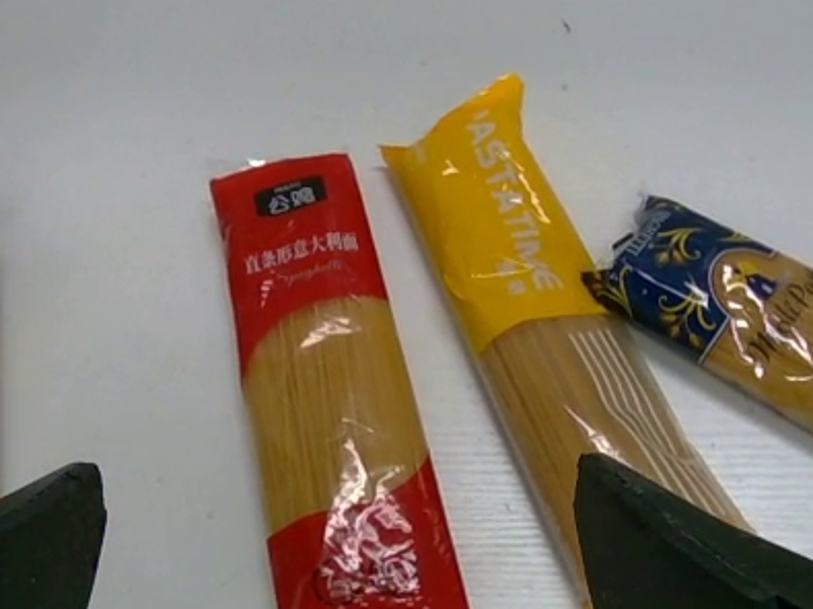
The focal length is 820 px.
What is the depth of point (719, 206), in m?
0.45
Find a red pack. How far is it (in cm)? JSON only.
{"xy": [365, 564], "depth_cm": 35.0}
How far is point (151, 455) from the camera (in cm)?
42.2
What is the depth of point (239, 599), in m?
0.38
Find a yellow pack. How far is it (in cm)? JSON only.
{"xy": [507, 249], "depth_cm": 41.3}
